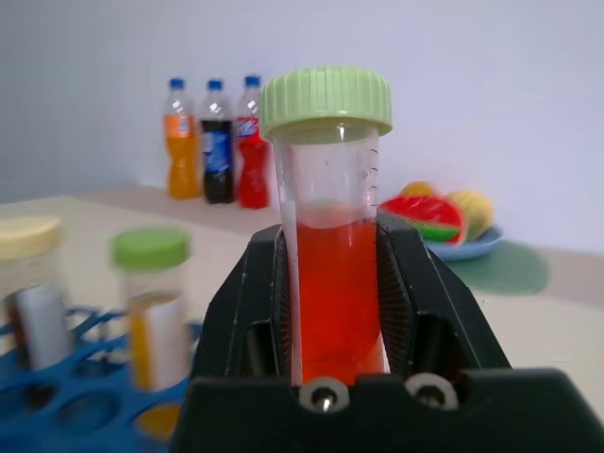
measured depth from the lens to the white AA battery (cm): Not in frame.
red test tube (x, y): (330, 283)
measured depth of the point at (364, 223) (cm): 8.6
